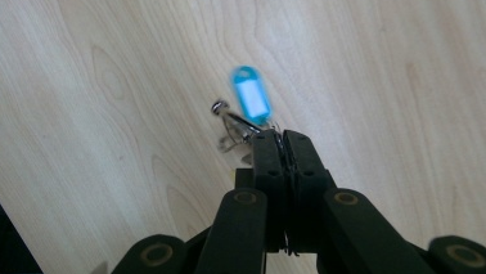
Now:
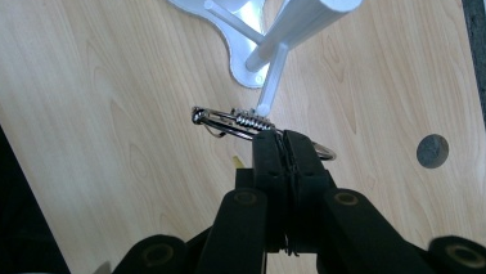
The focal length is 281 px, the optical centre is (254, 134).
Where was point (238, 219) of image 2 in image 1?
on the gripper
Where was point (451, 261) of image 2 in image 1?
on the gripper
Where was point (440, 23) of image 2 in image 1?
out of view
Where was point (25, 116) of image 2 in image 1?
out of view
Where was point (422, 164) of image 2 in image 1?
out of view
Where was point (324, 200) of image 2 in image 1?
on the gripper
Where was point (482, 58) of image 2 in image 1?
out of view
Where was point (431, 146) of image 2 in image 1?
out of view
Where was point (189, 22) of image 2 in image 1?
out of view
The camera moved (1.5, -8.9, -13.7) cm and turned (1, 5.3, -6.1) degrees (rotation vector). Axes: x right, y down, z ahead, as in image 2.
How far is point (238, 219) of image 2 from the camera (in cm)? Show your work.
In image 1: it moves with the camera, so can't triangulate
Depth by eye ≈ 6.4 cm
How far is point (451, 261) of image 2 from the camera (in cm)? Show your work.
In image 1: it moves with the camera, so can't triangulate
Depth by eye ≈ 5.2 cm
